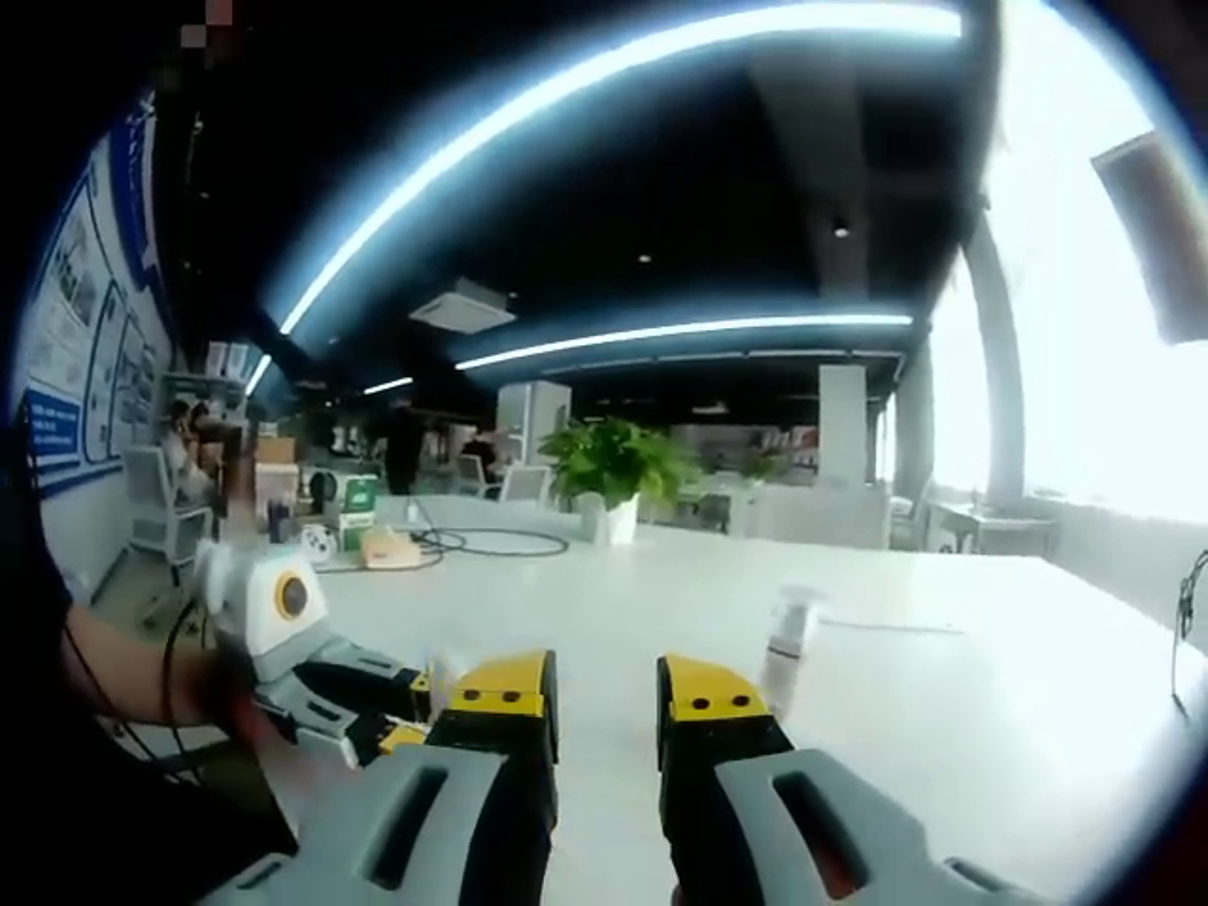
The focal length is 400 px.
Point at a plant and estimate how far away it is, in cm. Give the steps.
Pixel: (606, 461)
Edge pixels: (616, 418), (626, 500)
Span in pixels = √((626 - 616)² + (500 - 418)²) = 83 px
Physical span ≈ 19.5 cm
Distance = focal length × physical span / span in pixels = 400 × 19.5 / 83 = 94.0 cm
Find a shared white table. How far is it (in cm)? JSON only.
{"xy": [906, 661], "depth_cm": 32.3}
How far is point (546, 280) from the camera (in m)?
3.229
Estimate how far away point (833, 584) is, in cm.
65.7
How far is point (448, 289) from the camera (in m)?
3.268
